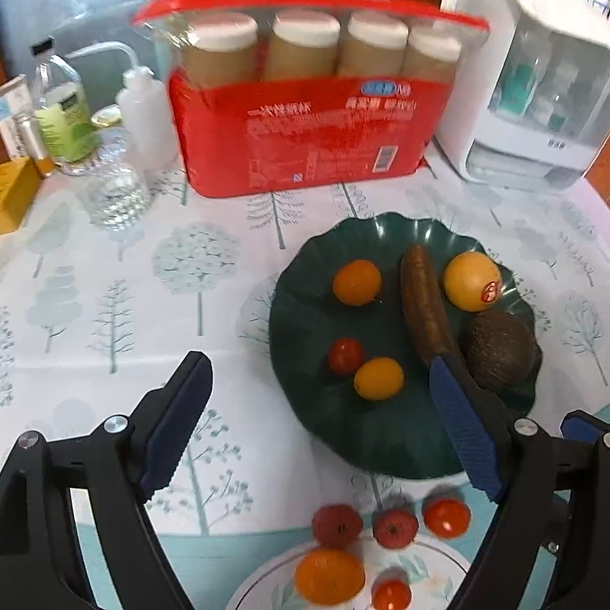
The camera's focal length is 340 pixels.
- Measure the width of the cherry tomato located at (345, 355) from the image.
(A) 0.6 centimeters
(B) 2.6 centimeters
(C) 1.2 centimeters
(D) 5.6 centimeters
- B
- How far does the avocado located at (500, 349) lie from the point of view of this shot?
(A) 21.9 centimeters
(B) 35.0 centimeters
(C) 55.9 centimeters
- A
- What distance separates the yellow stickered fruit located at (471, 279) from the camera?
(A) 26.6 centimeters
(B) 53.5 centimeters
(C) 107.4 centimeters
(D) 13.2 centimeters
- A
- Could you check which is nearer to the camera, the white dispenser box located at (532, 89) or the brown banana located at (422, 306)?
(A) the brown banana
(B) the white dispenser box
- A
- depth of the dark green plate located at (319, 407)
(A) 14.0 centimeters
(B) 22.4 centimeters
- B
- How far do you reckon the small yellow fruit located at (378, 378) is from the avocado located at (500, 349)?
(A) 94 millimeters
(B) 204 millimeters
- A
